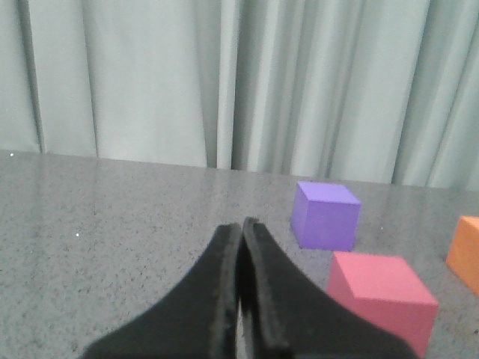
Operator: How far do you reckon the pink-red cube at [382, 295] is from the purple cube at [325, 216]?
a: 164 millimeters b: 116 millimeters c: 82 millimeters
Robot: a
